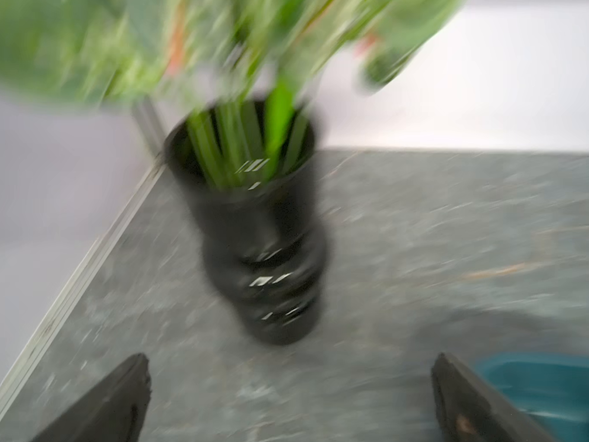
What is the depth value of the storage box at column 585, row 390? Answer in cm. 20.1 cm
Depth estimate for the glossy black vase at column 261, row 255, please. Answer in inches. 7.3 in
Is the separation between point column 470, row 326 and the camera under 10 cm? Nope
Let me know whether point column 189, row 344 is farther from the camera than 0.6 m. Nope
